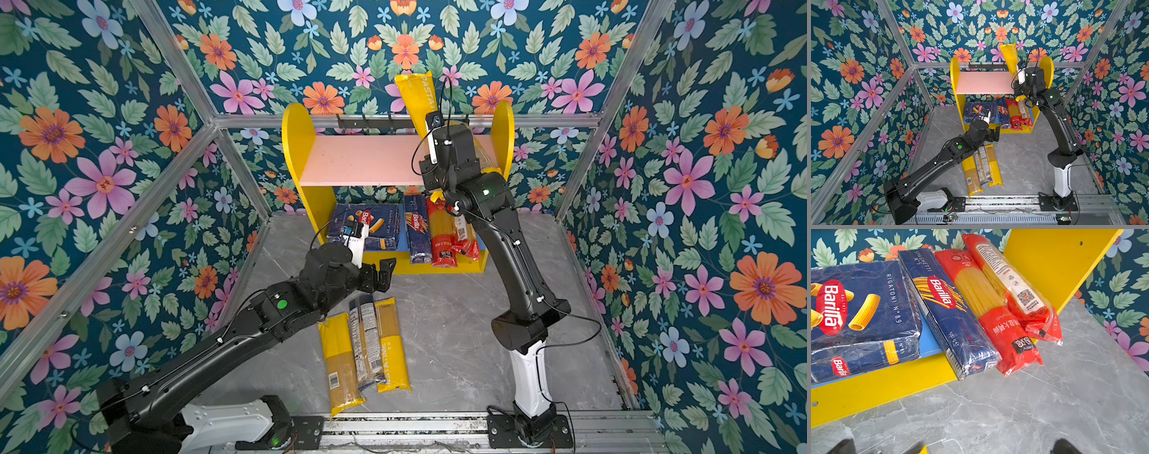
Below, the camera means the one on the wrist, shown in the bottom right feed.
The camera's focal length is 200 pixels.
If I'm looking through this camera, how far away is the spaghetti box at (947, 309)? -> 31.1 centimeters
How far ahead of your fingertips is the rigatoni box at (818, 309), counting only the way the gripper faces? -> 17.8 centimeters
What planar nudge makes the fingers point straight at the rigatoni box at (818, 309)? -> 16.6 centimeters left; 0.2 centimeters up
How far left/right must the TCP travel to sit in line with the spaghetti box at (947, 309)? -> 1.0 centimeters left
